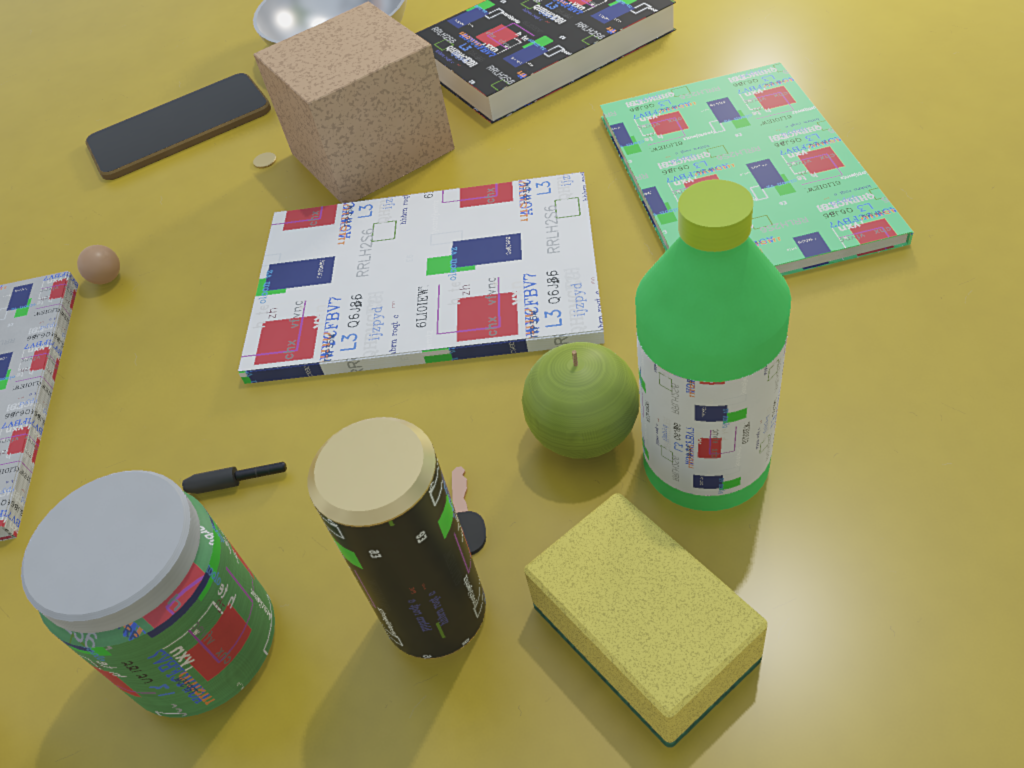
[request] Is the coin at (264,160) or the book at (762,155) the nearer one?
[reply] The book is nearer.
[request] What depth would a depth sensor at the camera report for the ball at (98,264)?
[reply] Roughly 656 millimeters.
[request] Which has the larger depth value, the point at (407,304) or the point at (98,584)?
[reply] The point at (407,304) is more distant.
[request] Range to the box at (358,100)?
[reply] That's 648 millimeters.
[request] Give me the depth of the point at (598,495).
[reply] About 497 millimeters from the camera.
